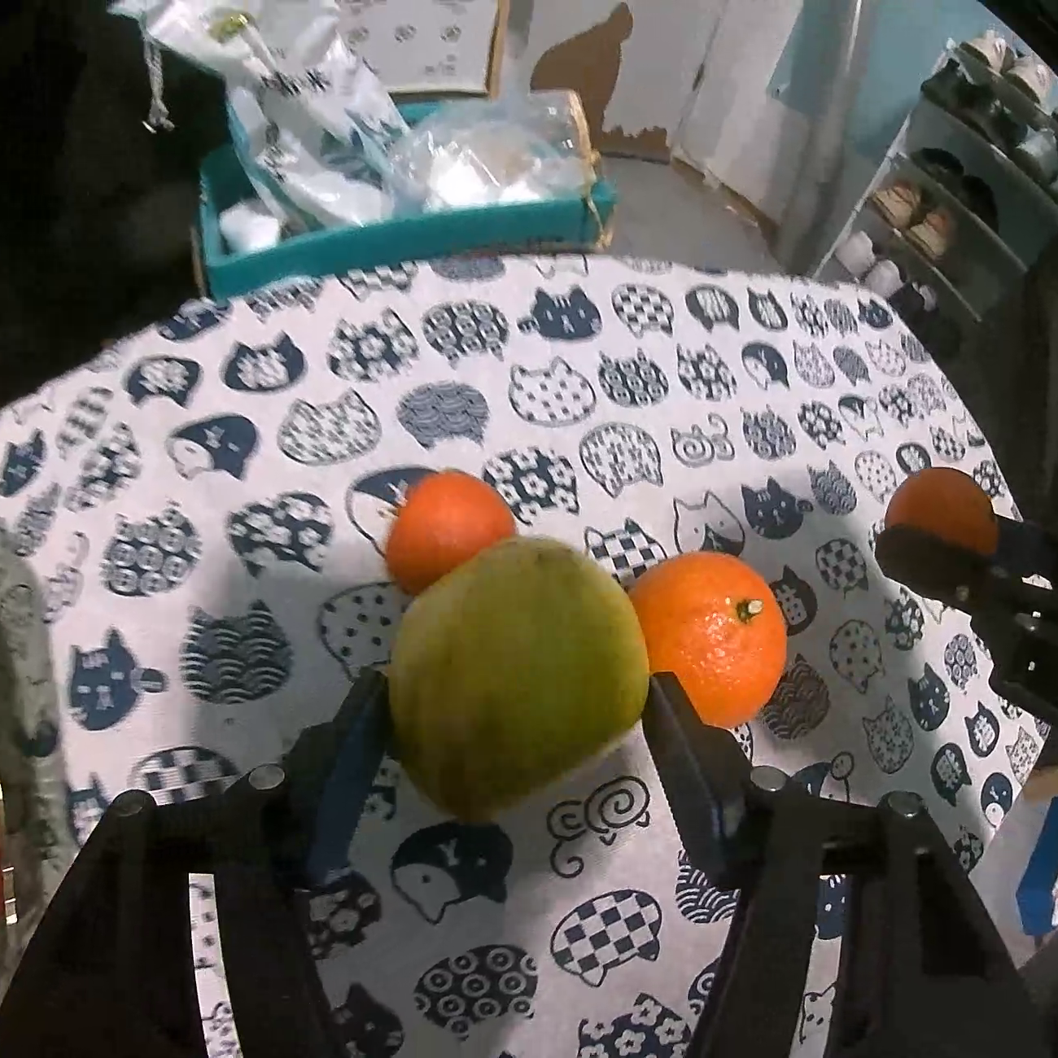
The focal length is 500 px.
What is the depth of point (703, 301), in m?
0.267
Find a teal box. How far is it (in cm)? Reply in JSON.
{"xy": [387, 241], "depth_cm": 30.7}
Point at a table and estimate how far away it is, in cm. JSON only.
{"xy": [355, 391], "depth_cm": 20.5}
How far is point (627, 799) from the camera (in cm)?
16.1
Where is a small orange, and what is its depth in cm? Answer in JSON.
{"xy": [448, 530], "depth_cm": 15.2}
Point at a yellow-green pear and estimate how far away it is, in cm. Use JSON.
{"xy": [518, 680], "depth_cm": 9.2}
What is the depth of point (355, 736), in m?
0.084
